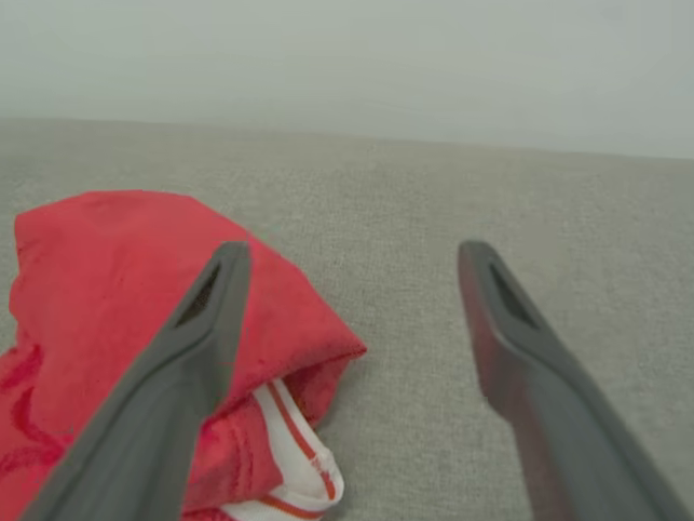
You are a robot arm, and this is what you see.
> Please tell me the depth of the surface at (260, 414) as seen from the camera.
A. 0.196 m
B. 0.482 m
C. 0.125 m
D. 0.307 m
A.
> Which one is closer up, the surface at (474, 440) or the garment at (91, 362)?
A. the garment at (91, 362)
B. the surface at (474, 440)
A.
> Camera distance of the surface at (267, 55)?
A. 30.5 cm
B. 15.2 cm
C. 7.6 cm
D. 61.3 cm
D.
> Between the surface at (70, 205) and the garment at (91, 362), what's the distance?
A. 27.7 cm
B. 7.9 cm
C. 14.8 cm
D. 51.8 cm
B.
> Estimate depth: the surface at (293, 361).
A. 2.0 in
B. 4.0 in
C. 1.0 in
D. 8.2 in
D.
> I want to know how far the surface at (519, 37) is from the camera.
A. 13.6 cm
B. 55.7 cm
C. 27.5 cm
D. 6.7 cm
B.
